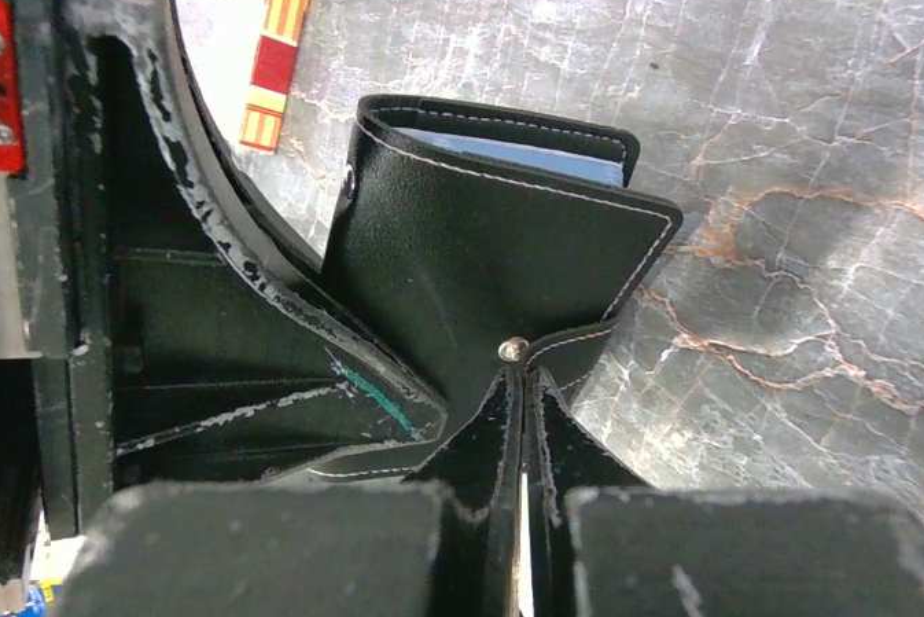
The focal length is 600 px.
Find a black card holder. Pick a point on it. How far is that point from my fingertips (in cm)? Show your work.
Where the fingertips would meet: pixel (524, 379), depth ≈ 15.0 cm
Black card holder: pixel (492, 249), depth ≈ 13.1 cm
Forward = object depth − fingertip depth = 13.1 − 15.0 = -1.9 cm
Right of the fingertips ≈ -0.7 cm
Down from the fingertips ≈ -3.1 cm
Distance = √(forward² + right² + down²) = √((-1.9)² + (-0.7)² + (-3.1)²) = 3.7 cm
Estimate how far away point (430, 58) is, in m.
0.240
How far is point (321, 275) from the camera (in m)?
0.135
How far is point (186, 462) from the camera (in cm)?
12.8
